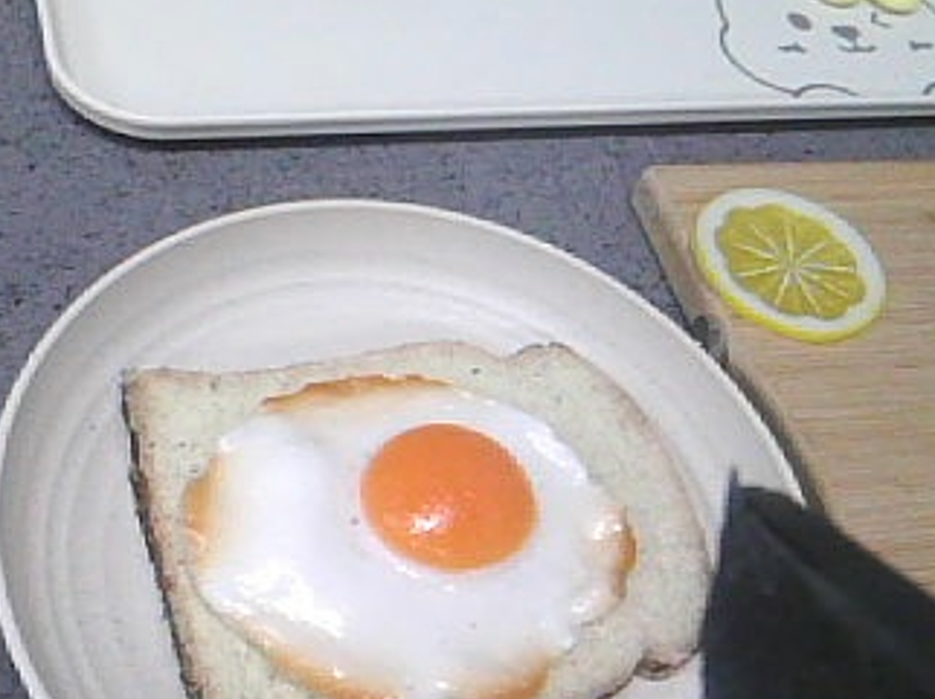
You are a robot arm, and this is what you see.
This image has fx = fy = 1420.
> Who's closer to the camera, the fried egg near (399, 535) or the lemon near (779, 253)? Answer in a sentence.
In the comparison between the fried egg near (399, 535) and the lemon near (779, 253), the closer to the camera is the fried egg.
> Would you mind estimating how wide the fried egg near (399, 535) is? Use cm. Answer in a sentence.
The estimated width of the fried egg near (399, 535) is 8.9 centimeters.
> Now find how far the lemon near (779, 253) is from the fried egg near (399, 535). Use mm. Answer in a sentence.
Taking depth into account, the fried egg near (399, 535) and the lemon near (779, 253) are 173 millimeters apart.
